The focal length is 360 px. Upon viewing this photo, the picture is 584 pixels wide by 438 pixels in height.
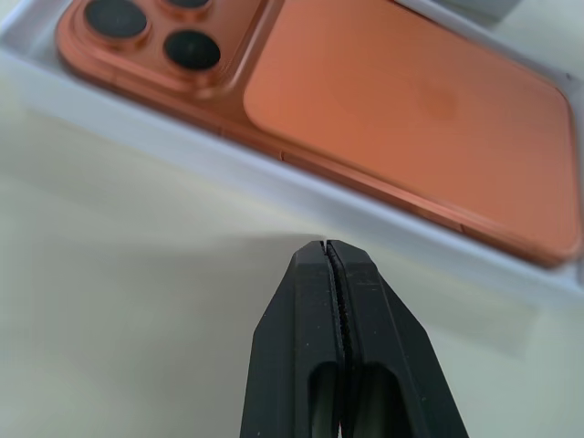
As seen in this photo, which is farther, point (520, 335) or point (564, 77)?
point (564, 77)

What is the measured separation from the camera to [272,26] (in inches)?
4.12

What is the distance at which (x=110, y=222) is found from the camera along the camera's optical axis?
0.095m

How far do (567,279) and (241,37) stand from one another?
11.9cm

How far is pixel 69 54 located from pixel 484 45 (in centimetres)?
13.6

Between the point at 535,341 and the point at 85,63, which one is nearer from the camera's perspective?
the point at 85,63

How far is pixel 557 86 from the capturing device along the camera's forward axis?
0.140 m

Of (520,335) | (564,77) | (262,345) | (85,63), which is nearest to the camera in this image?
(262,345)

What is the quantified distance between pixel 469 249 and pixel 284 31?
3.26 inches

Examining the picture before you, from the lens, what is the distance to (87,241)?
92 mm

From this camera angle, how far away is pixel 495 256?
10.2cm

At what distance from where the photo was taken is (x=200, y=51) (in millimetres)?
92

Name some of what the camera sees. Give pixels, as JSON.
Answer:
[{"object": "white box", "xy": [228, 173]}]

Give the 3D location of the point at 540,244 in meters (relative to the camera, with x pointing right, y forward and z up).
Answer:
(0.071, 0.103, -0.007)

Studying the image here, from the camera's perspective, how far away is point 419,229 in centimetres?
9.9

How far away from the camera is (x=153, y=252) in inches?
3.71

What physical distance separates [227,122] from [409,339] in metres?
0.066

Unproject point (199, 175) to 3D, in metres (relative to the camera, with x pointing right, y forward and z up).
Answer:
(-0.027, 0.105, 0.013)
